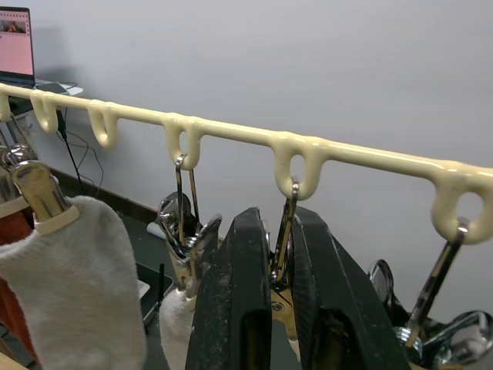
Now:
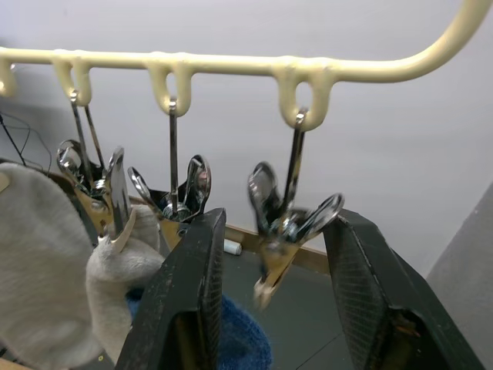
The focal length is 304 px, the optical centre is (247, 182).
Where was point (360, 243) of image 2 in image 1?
on the gripper
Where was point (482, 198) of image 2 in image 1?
out of view
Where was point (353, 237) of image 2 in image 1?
on the gripper
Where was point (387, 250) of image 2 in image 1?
on the gripper
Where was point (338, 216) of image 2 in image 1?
on the gripper
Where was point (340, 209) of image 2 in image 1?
on the gripper
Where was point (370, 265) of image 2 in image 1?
on the gripper
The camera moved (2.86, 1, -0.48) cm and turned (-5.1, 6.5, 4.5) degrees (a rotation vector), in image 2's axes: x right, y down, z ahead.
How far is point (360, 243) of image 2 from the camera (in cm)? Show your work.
In image 1: it moves with the camera, so can't triangulate
Estimated depth: about 7.4 cm
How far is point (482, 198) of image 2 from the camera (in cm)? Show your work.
In image 1: out of view, so can't triangulate
Estimated depth: about 72.8 cm
